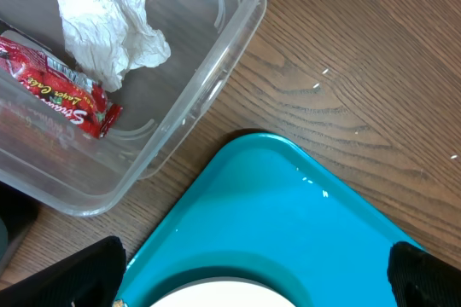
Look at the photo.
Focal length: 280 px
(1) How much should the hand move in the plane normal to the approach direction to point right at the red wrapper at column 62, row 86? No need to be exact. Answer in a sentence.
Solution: The alignment correction needed for the red wrapper at column 62, row 86 in the gripper's frame is 0.13 meters to the left and 0.03 meters up.
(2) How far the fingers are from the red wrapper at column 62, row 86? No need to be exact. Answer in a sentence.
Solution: The distance from the fingertips to the red wrapper at column 62, row 86 is 0.18 meters.
